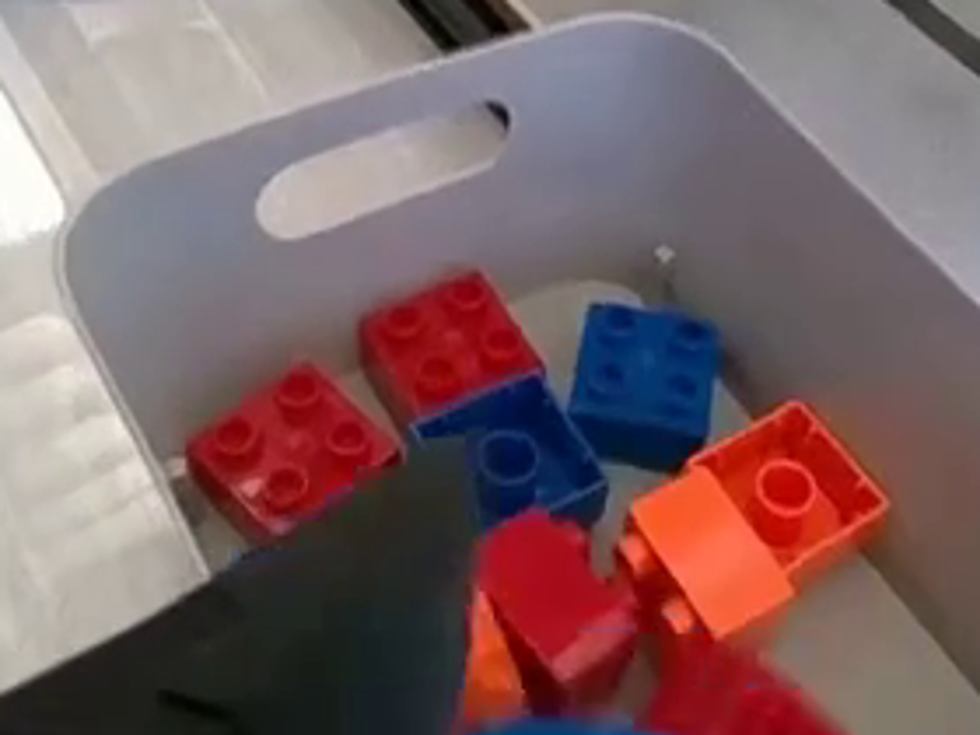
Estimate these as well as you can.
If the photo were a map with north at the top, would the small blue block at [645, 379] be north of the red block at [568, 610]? Yes.
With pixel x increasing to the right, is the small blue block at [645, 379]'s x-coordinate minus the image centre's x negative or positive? Positive.
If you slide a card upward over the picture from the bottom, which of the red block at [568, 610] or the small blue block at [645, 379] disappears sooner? The red block.
